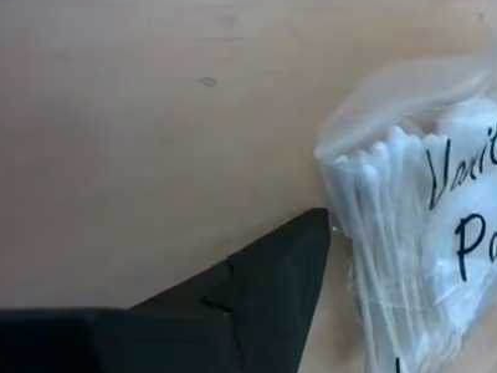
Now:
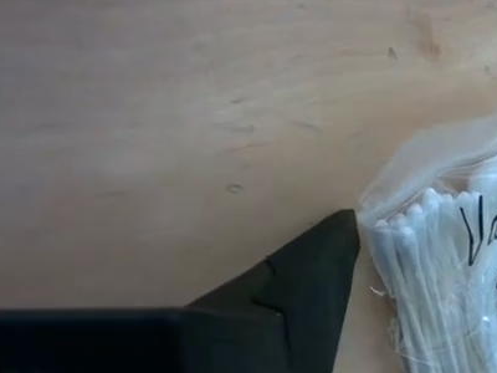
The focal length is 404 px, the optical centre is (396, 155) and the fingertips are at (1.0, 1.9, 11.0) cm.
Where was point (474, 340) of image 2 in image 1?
[427, 282]
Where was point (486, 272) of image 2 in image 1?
[446, 218]
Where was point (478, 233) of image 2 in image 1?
[443, 177]
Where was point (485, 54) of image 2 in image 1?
out of view
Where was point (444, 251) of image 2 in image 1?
[405, 194]
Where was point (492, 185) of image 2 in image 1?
[461, 130]
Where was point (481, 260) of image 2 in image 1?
[442, 205]
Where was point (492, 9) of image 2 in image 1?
out of view
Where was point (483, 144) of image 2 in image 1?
[458, 86]
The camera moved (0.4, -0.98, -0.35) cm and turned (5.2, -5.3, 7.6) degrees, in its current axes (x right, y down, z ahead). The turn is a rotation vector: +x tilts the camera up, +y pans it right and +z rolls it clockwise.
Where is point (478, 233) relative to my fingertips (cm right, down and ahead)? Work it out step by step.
Match in image 1: (443, 177)
Lens distortion: small
Without the rotation = (443, 177) rotated by (-5.2, 5.3, -7.6) degrees = (487, 205)
Disparity in y = 205 - 233 = -28 px
Pixels from centre = 205 - 155 = 50 px
Depth = (focal length * move down - pixels from centre * move ahead) / disparity = (404 * (-0.98) - 50 * (-0.35)) / (-28) = (-395.92 - (-17.5)) / (-28) = -378.42 / (-28) = 13.5 cm
Right of the camera = (x - centre x) * depth / focal length = (478 - 396) * 13.5 / 404 = 2.7 cm
Down from the camera = (y - centre y) * depth / focal length = (233 - 155) * 13.5 / 404 = 2.6 cm
Offset = (right, down, depth) - fingertips = (2.7, 2.6, 13.5) - (1.0, 1.9, 11.0) = (1.7, 0.7, 2.5) cm
Between the fingers? no
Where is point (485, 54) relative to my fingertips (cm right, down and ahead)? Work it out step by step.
Match in image 1: out of view, so can't triangulate
Estimated depth ~ 14.8 cm
Right of the camera = (x - centre x) * depth / focal length = (485 - 396) * 14.8 / 404 = 3.3 cm
Down from the camera = (y - centre y) * depth / focal length = (54 - 155) * 14.8 / 404 = -3.7 cm
Offset = (right, down, depth) - fingertips = (3.3, -3.7, 14.8) - (1.0, 1.9, 11.0) = (2.3, -5.6, 3.8) cm
Between the fingers? no
